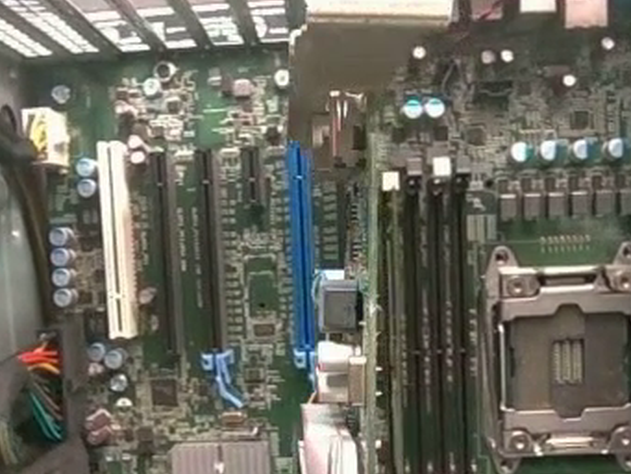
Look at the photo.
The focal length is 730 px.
(1) Judging from the image, how far is the point at (607, 317) from the point at (389, 460) (cm)?
Solution: 11.5 centimeters
(2) what is distance of the point at (389, 460) to the camera
I need it in cm.
Solution: 32.1 centimeters
(3) Estimate depth: the point at (295, 280). I need it in cm.
Solution: 32.2 centimeters
(4) In this picture, how far from the camera is the point at (74, 411) (cm)?
Solution: 31.0 centimeters
